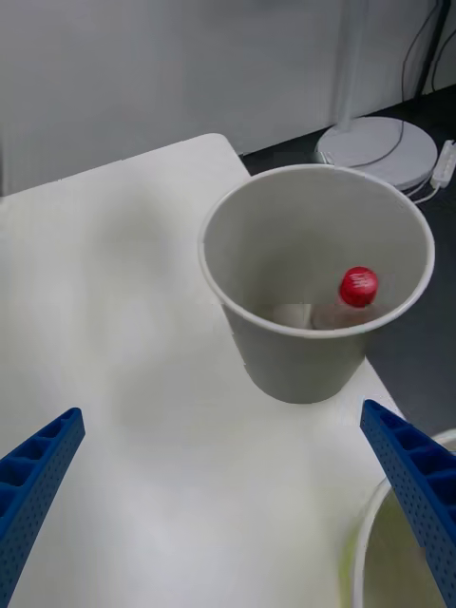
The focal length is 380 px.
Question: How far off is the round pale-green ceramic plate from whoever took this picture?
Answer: I don't see any round pale-green ceramic plate in this image.

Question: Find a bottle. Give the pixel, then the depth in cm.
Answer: (x=352, y=294), 34.3 cm

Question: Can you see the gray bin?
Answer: yep

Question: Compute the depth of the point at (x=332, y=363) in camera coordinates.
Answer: about 34.8 cm

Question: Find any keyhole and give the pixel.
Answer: I can't tell, because I don't see any keyhole.

